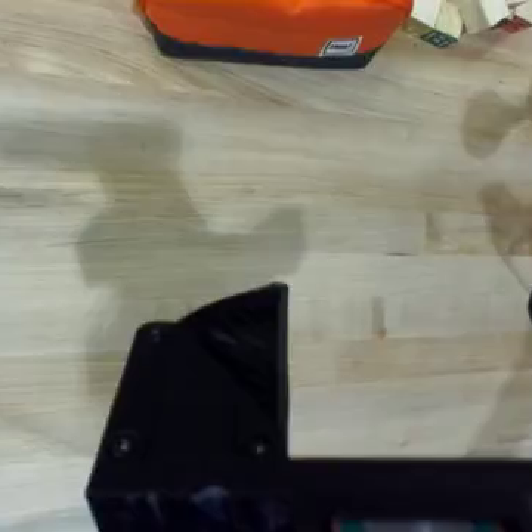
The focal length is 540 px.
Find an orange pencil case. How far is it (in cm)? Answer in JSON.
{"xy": [319, 34], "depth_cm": 45.2}
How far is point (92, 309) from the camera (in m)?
0.46
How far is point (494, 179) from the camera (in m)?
0.61
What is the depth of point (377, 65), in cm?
54.6
